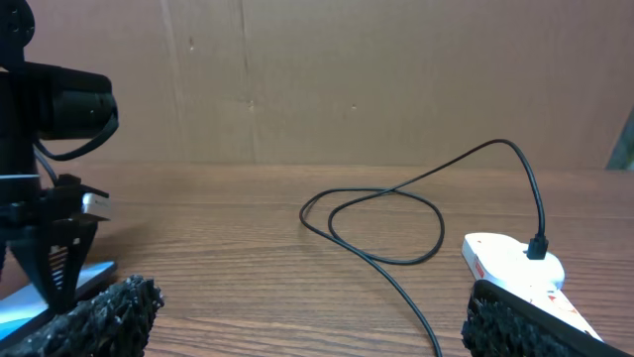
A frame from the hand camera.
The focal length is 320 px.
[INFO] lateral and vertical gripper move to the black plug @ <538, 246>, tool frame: 205 mm to the right, 108 mm down
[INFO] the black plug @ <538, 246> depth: 292 mm
